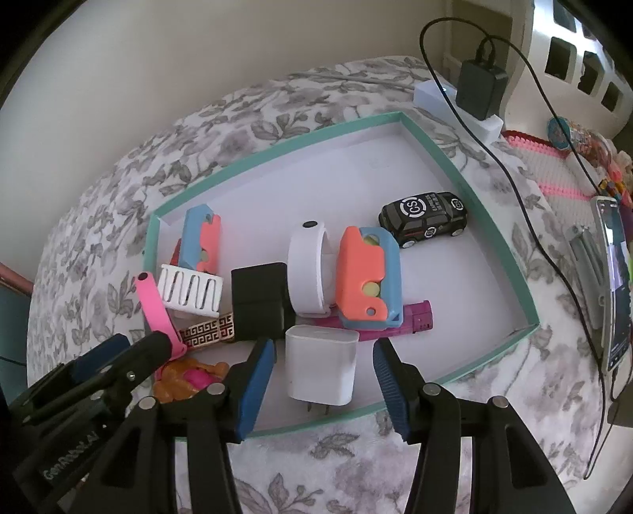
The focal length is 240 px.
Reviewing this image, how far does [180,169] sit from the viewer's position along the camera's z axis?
0.886ft

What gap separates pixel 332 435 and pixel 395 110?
13.35 inches

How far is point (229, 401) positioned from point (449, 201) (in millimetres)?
188

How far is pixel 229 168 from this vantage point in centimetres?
20.9

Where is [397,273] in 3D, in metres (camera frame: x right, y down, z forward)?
(0.048, -0.004, 0.148)

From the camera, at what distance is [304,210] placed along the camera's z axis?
206mm

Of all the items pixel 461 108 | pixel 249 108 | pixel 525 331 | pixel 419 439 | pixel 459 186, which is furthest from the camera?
pixel 249 108

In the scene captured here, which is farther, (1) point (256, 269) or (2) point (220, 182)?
(2) point (220, 182)

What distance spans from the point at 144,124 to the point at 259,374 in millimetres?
597

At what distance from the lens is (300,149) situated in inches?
8.47

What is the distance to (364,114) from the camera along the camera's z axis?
241 mm

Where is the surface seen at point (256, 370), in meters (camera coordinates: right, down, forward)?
(-0.026, 0.036, 0.090)

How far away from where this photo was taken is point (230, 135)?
273 mm

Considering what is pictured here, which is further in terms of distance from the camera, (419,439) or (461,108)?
(461,108)

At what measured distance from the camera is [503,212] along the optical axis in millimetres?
172

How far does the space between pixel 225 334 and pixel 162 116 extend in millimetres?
521

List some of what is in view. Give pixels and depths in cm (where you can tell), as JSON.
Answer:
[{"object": "white band", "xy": [307, 269]}, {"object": "orange-and-blue case", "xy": [366, 273], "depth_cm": 14.6}, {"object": "shallow teal-rimmed box lid", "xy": [428, 144], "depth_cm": 18.2}, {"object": "magenta tube", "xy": [415, 320], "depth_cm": 14.8}, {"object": "white charger", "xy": [321, 366], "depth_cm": 12.9}, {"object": "black toy car", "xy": [425, 218], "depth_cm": 15.2}]

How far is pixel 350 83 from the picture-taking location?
27.7 cm
